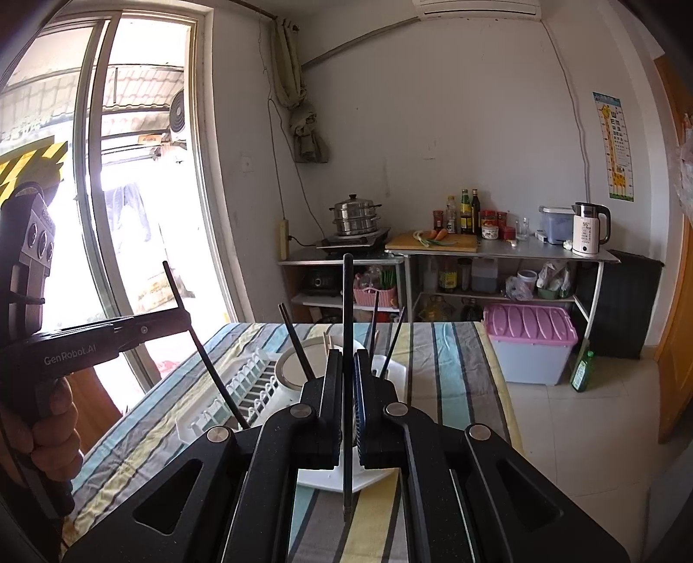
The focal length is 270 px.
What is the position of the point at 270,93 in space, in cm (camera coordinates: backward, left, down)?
(-126.3, 45.6, -120.8)

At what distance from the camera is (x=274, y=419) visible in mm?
73

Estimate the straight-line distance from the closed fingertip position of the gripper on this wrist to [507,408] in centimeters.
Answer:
36.9

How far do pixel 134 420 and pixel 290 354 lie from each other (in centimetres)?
39.9

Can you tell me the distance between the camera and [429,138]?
52.82 inches

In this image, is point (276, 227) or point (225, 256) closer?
point (225, 256)

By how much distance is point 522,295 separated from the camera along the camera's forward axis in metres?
1.246

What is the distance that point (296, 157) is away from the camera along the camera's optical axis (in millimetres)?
1596

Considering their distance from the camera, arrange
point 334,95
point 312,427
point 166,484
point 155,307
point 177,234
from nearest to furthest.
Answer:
point 166,484 → point 312,427 → point 334,95 → point 177,234 → point 155,307

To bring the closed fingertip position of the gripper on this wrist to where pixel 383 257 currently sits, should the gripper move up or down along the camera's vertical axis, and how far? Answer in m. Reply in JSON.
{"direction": "up", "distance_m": 0.195}

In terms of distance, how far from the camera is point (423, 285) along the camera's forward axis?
1.549 m

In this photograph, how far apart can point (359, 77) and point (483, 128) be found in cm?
85.3

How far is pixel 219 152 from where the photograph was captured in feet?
3.576

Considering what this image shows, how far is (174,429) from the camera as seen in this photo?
379 millimetres

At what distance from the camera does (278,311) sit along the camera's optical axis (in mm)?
1567

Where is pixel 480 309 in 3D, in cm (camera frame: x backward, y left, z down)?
(-146.5, -82.6, 11.6)

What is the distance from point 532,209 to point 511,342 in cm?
77.6

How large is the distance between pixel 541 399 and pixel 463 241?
0.928m

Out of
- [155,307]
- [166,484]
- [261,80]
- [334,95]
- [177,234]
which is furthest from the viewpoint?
[155,307]

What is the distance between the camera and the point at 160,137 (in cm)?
211.9

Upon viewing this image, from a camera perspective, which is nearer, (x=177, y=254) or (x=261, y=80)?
(x=261, y=80)

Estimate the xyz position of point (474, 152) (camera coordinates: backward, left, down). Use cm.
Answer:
(-125.4, -74.8, -79.3)

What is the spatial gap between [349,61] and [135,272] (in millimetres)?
2971

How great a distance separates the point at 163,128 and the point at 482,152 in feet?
10.410

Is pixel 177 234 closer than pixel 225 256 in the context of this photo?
No

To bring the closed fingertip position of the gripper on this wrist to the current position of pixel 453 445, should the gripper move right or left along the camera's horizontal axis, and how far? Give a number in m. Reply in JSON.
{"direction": "right", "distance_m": 0.031}

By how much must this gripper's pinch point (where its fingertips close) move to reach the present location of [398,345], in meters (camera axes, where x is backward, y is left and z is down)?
(-0.438, -0.116, 0.083)
